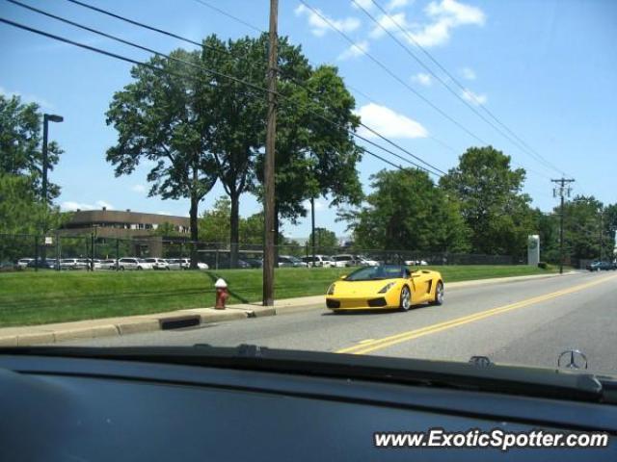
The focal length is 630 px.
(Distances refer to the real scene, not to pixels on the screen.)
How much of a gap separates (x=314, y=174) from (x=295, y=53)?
10262 millimetres

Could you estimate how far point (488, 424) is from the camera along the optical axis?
1837 millimetres

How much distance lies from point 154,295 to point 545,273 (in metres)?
57.4

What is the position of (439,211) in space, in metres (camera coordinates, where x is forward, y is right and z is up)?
(73.00, 15.16, 2.29)

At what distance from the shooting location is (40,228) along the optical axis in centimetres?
4125

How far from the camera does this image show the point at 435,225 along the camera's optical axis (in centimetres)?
7075

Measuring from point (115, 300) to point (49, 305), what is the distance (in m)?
2.10

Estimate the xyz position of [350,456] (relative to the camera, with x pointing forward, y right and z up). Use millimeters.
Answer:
(1797, 120, -646)

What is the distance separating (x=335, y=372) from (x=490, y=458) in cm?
74

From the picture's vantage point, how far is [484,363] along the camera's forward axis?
264 centimetres

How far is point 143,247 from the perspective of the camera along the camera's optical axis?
153 ft

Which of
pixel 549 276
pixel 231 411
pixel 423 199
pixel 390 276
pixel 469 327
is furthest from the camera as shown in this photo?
pixel 423 199

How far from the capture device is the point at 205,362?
2691 millimetres

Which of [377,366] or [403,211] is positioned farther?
[403,211]

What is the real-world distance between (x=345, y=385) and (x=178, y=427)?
58cm

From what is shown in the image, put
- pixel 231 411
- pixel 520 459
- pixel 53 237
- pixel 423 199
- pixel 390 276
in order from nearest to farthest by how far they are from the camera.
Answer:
pixel 520 459, pixel 231 411, pixel 390 276, pixel 53 237, pixel 423 199

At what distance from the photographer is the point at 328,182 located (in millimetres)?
54438

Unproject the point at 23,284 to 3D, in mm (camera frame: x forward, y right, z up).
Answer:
(19250, -8718, -1637)

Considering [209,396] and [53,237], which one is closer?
[209,396]

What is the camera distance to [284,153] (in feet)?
161

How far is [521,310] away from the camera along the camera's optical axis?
17.4m

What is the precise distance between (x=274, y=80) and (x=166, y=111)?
114ft

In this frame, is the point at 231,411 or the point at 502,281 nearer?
the point at 231,411
